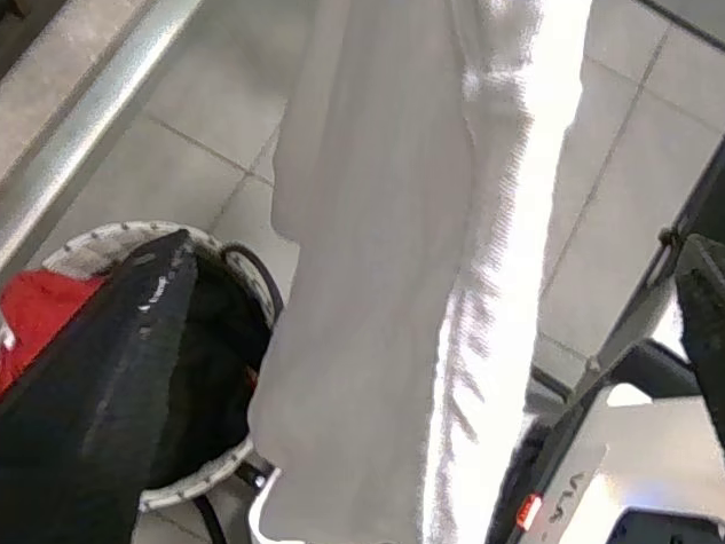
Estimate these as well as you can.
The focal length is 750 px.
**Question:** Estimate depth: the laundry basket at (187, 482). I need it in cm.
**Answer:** 94.8

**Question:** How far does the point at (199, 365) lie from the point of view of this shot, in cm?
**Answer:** 97.9

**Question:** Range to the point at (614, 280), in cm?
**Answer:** 141.3

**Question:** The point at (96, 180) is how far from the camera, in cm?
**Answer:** 138.5

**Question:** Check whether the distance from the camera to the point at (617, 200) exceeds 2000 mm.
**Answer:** No

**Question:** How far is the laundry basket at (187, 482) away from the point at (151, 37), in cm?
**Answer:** 75.0

